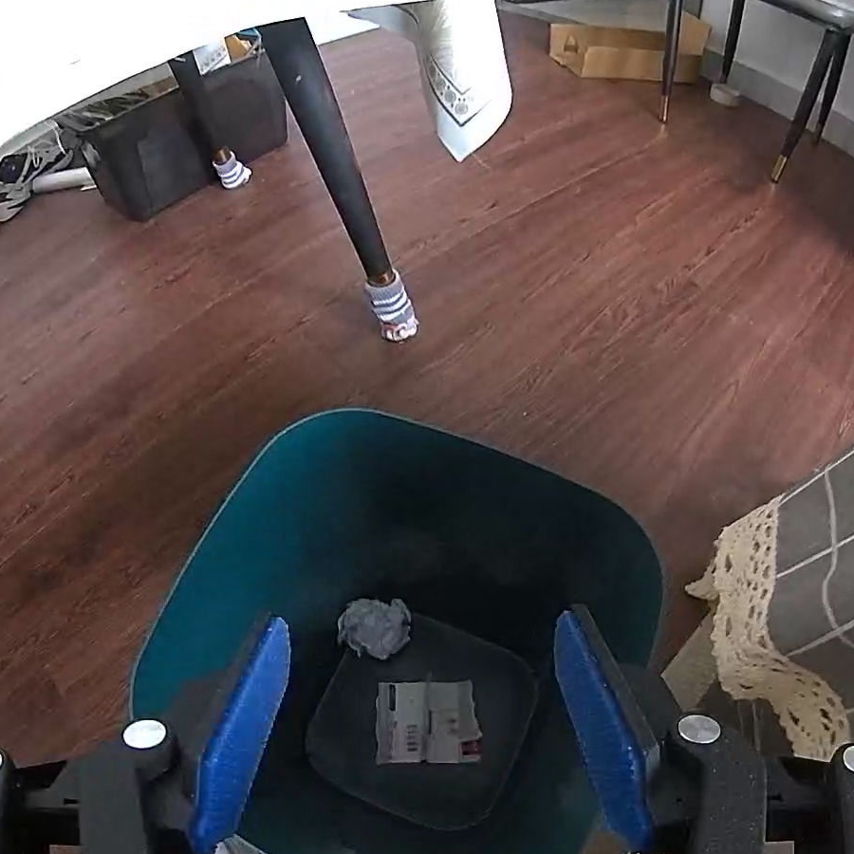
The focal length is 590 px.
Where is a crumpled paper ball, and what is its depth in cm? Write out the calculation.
Pixel: (374, 627)
Edge pixels: (338, 629), (410, 629)
Size in the image = 410 − 338 = 72 px
Actual size ≈ 6.2 cm
Distance = focal length × actual size / size in the image = 590 × 6.2 / 72 = 50.8 cm
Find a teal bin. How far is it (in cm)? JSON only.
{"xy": [194, 575], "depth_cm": 27.4}
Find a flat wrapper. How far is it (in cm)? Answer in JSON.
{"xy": [426, 724], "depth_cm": 46.5}
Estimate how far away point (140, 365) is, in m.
0.72
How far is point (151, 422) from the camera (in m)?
0.67
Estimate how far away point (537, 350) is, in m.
0.70
